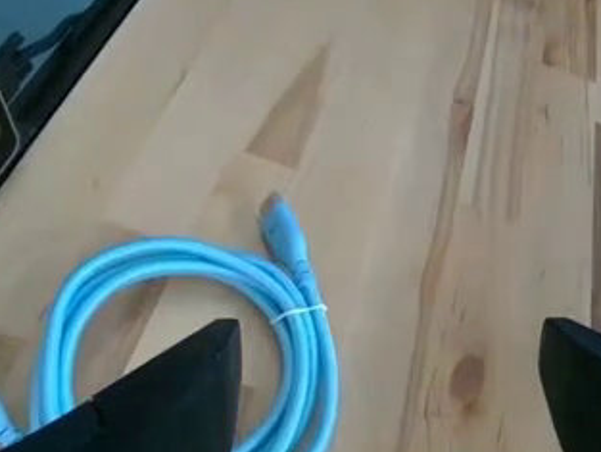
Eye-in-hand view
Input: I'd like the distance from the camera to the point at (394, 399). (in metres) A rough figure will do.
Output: It's 0.29 metres away.
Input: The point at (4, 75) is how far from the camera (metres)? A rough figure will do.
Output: Its depth is about 0.30 metres.
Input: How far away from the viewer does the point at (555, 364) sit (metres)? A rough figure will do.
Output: About 0.10 metres.
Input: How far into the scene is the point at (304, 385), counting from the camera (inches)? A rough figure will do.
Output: Around 11 inches.
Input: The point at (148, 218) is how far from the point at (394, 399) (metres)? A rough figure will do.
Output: Straight line: 0.15 metres.
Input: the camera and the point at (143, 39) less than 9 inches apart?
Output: No
